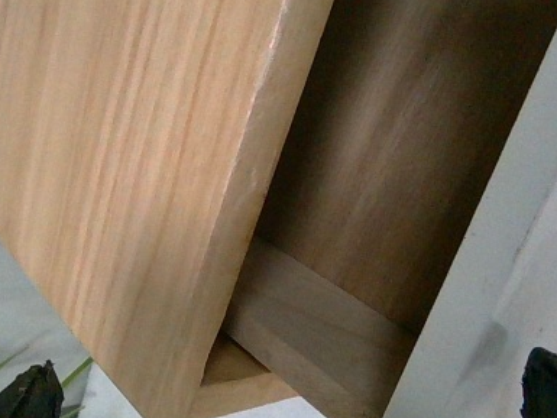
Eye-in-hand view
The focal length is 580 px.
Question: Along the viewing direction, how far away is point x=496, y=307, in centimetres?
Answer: About 9.5 cm

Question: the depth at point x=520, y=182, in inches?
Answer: About 3.6 in

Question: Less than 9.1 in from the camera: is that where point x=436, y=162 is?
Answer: Yep

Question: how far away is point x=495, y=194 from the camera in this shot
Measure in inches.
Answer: About 3.7 in

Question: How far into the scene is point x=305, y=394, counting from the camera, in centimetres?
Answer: About 13.6 cm

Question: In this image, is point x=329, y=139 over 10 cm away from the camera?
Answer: Yep

